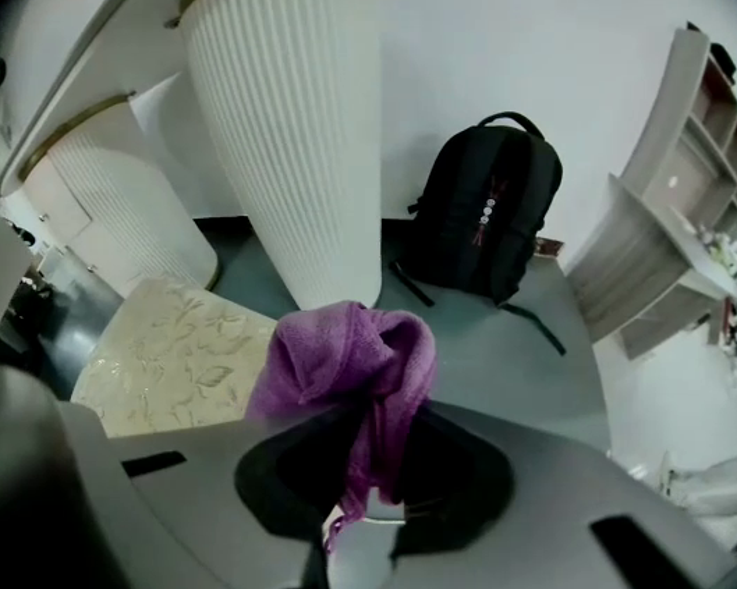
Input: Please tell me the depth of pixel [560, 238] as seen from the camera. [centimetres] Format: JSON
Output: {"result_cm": 64.6}
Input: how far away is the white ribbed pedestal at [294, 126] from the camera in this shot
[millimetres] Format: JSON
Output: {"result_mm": 205}
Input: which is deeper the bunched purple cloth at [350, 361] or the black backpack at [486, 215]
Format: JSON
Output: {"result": "black backpack"}
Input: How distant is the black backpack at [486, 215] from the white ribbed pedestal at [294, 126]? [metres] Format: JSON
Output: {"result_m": 0.507}
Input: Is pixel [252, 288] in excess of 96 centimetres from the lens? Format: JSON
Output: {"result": false}
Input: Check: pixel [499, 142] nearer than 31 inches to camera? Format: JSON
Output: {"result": true}
